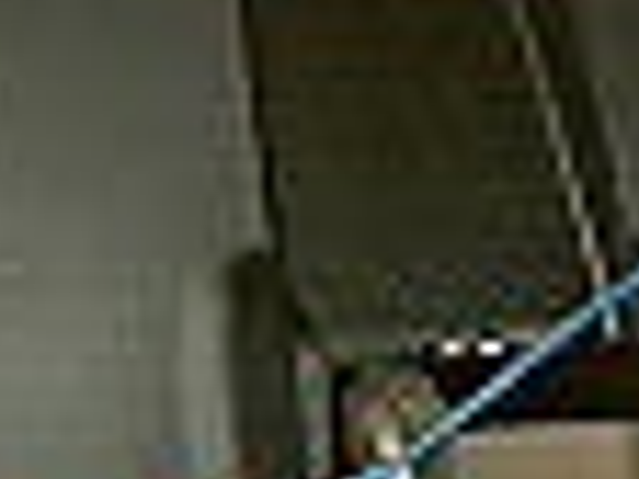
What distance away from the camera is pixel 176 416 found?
41.3 cm

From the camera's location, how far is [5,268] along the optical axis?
0.42 metres

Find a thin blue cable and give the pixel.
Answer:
(587, 313)

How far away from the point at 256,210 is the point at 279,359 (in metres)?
0.07

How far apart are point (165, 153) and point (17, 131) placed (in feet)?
0.20

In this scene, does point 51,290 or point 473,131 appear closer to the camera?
point 51,290

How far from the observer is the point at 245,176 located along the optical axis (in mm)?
455

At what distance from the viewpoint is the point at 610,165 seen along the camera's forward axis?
527mm

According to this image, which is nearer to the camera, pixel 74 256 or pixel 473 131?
pixel 74 256

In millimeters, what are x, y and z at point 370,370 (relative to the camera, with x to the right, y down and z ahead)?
(20, 52, 408)

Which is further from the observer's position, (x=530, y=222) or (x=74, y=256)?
(x=530, y=222)

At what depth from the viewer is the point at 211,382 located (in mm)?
416

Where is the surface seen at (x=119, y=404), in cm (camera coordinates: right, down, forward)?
(-7.9, 6.6, 41.2)

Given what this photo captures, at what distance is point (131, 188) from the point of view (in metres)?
0.44

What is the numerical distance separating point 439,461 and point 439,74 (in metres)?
0.24

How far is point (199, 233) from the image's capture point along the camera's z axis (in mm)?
442

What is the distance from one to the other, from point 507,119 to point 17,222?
0.26 meters

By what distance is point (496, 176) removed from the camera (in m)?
0.53
